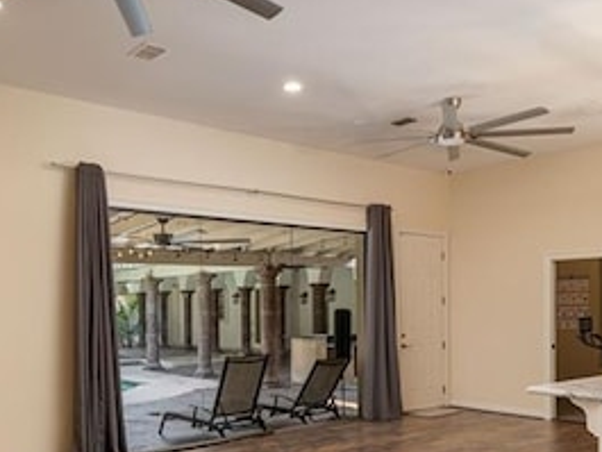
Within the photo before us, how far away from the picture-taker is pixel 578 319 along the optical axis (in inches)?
302

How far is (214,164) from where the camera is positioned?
6.80m

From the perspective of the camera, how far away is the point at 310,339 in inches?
477

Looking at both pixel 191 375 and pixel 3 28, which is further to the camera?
pixel 191 375

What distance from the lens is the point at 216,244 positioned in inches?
413

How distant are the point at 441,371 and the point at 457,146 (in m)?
3.94

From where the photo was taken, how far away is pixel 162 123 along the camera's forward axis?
6.51 meters

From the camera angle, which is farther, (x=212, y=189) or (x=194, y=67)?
(x=212, y=189)

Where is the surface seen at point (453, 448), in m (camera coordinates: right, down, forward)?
(1.49, 2.17, 6.01)

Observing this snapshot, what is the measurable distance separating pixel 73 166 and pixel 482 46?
3575mm

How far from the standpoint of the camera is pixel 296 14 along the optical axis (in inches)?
166

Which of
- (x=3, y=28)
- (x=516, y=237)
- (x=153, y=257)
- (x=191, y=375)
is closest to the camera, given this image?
(x=3, y=28)

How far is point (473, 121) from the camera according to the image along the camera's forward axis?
6348 mm

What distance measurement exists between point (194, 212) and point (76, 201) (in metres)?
1.23

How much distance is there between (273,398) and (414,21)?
19.5 ft

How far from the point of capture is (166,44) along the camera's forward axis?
15.5 feet

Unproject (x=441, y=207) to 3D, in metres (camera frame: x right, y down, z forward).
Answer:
(1.94, -0.22, 8.88)

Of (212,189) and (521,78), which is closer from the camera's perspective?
(521,78)

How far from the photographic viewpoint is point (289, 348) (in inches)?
487

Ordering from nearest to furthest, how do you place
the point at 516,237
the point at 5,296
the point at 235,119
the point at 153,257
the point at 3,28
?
the point at 3,28, the point at 5,296, the point at 235,119, the point at 516,237, the point at 153,257

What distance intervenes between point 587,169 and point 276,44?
448 cm

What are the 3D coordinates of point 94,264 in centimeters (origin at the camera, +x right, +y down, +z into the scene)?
(-179, 36, 575)

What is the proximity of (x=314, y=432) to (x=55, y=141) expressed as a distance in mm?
3911
